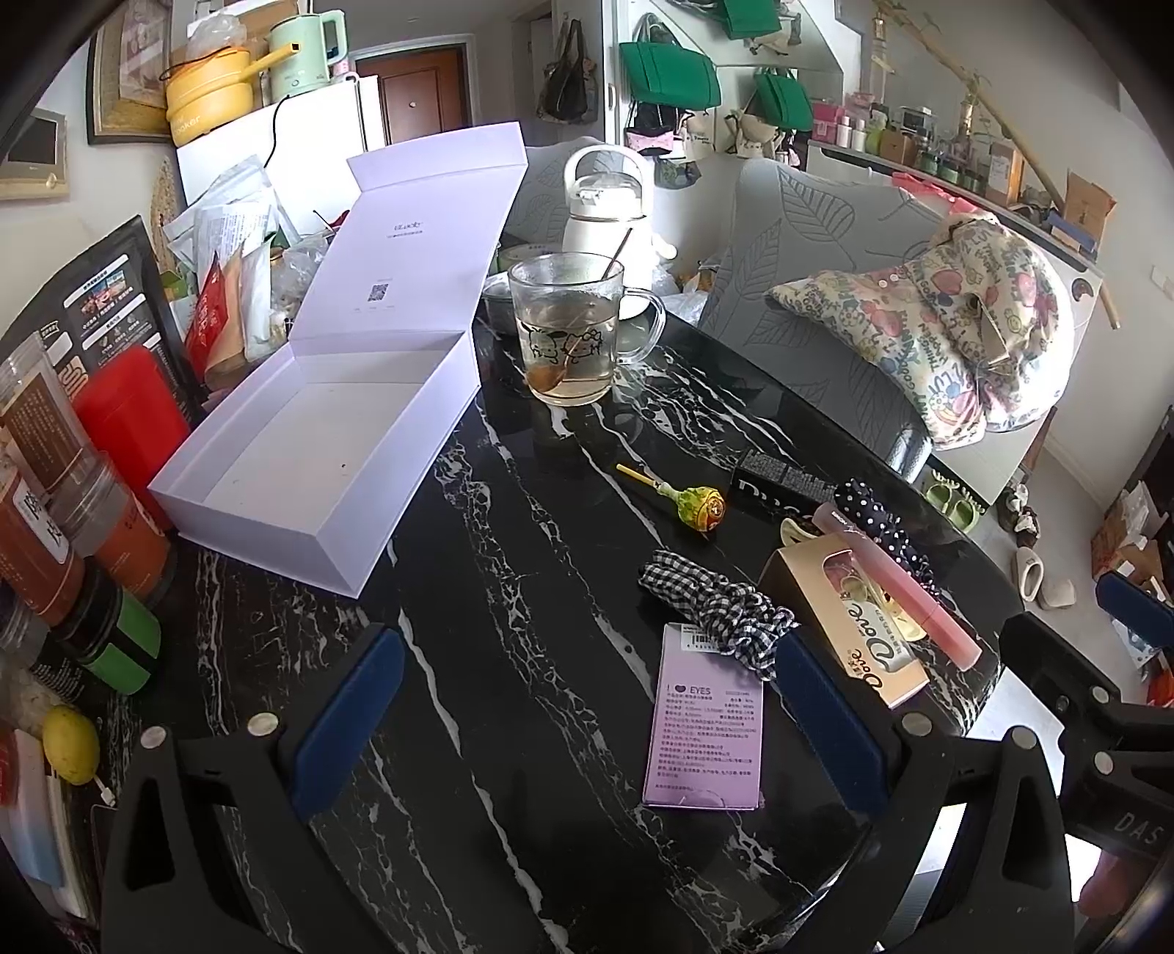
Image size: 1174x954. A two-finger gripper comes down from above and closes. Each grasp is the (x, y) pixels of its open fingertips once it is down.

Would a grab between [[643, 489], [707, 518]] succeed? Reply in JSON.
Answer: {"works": false, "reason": "too_narrow"}

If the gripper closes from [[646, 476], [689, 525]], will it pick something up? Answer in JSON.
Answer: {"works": false, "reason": "too_narrow"}

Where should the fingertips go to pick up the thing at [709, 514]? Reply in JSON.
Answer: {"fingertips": [[654, 514], [677, 485]]}

